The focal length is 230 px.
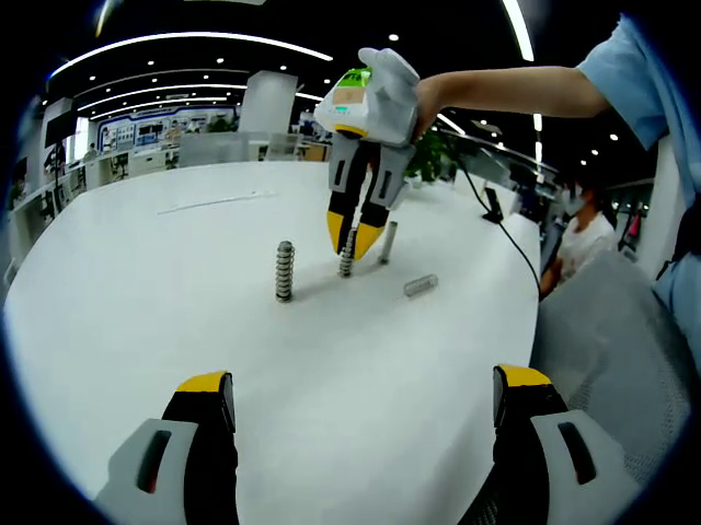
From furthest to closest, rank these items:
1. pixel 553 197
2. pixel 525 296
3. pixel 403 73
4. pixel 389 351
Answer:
1. pixel 553 197
2. pixel 525 296
3. pixel 389 351
4. pixel 403 73

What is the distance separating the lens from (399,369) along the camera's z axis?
173mm

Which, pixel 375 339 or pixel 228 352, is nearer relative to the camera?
pixel 228 352

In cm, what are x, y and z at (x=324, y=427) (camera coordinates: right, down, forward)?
(-2.3, 10.3, 12.0)

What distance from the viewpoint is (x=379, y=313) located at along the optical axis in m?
0.231

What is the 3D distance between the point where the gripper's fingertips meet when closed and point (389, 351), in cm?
7.8

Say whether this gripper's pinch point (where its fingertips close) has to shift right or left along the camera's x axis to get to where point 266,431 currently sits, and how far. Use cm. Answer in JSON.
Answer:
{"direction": "left", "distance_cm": 6.2}

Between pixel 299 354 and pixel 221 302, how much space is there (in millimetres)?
96

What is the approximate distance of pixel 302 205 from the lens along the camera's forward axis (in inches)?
18.99

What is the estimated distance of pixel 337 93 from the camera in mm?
134

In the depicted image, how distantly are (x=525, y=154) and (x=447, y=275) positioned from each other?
6473mm

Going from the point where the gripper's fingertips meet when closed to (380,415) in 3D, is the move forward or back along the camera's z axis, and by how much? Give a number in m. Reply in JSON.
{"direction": "forward", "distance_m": 0.019}

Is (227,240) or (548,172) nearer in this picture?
(227,240)

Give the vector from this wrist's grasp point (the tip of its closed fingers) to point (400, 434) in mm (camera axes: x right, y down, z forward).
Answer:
(22, 54, 7)

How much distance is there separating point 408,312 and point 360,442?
5.86 inches

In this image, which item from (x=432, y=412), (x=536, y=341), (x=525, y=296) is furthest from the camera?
(x=525, y=296)

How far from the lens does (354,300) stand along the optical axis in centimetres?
24.2

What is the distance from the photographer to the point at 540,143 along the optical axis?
12.900ft

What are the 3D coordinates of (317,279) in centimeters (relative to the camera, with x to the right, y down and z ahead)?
(-5.0, 1.6, 26.0)

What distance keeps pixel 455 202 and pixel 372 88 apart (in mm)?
952

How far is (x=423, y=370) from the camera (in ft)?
0.578

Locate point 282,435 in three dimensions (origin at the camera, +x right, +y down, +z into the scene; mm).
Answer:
(-48, 104, 107)

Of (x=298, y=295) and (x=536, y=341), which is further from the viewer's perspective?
(x=536, y=341)

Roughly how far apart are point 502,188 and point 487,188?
627 millimetres

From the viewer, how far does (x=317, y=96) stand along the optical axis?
16.343ft

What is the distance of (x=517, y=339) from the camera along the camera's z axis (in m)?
0.226

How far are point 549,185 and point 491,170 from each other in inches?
63.49
